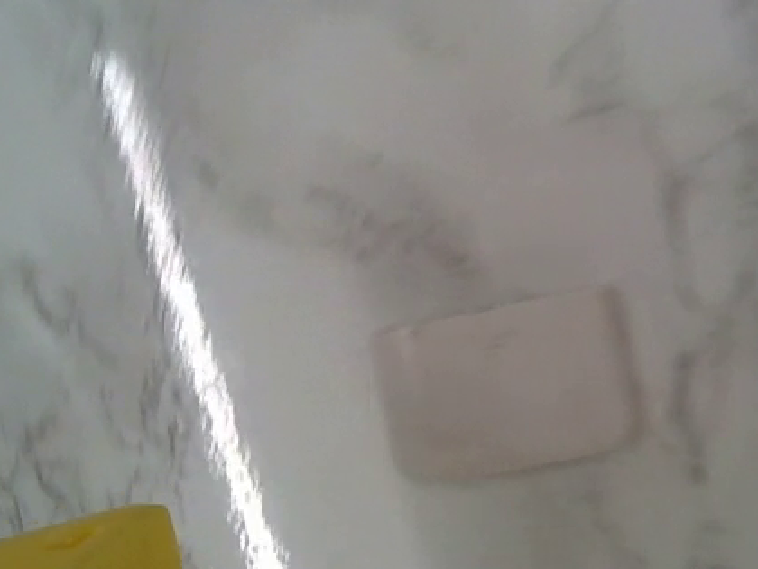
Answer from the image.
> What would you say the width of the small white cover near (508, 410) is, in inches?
1.5 inches
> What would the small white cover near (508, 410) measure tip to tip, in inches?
2.4 inches
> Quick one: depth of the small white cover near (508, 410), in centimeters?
16.4 centimeters
